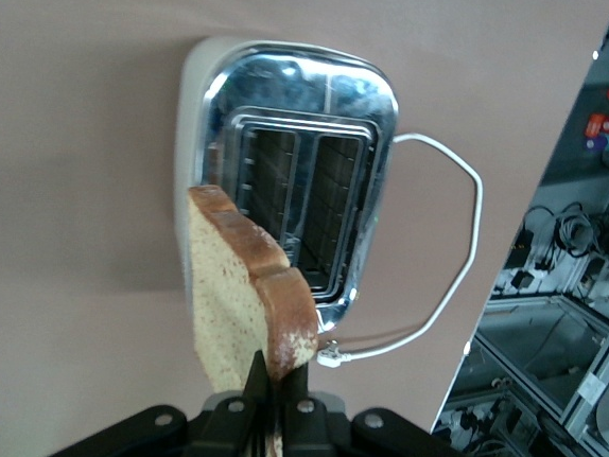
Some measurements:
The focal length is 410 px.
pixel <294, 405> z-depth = 11.9 centimeters
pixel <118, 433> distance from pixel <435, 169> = 53.8 centimeters
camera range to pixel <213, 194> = 20.4 centimeters
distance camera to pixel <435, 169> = 57.2 centimeters
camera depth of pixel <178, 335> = 54.4 centimeters
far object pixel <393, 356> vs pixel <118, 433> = pixel <393, 356>
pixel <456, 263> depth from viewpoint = 66.7 centimeters
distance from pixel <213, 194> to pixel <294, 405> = 11.7 centimeters
